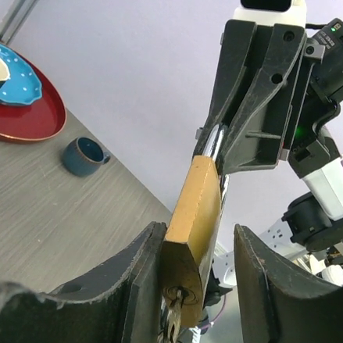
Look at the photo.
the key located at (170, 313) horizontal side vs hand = left
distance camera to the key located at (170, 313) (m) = 0.149
